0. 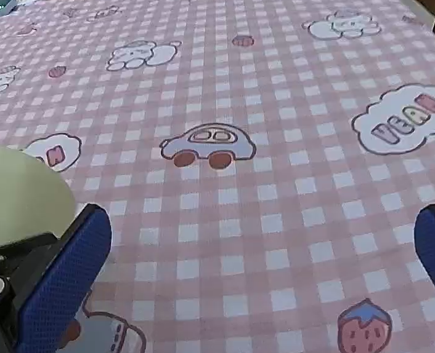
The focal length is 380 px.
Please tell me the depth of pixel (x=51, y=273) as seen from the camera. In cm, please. 8.6 centimetres
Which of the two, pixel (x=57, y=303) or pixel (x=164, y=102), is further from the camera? Pixel (x=164, y=102)
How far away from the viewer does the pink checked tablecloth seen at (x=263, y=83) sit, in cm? 31.5 centimetres
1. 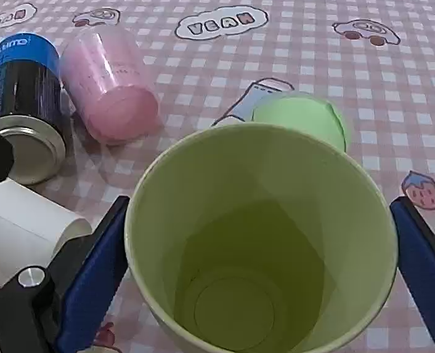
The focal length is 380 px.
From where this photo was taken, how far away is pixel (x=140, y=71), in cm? 25.7 centimetres
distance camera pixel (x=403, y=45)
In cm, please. 32.4 centimetres
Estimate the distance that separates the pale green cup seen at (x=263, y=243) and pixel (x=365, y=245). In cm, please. 5.3 centimetres
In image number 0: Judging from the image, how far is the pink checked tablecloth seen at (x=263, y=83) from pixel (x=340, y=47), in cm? 9.0 centimetres
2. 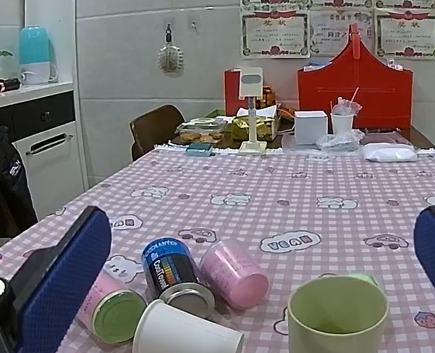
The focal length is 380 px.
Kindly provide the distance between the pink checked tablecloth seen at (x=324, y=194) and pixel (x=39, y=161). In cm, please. 129.9 centimetres
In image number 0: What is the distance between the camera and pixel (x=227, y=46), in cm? 37.0 centimetres
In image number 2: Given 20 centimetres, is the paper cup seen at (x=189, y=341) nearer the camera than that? Nope
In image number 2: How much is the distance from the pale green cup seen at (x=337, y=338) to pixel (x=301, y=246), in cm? 32.7 centimetres
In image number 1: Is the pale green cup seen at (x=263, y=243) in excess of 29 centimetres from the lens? Nope
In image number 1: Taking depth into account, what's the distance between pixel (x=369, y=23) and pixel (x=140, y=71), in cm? 24.8 centimetres
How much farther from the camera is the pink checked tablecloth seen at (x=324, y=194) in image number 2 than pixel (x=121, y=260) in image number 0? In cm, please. 54.2 centimetres
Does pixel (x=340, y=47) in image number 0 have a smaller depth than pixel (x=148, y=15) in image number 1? Yep
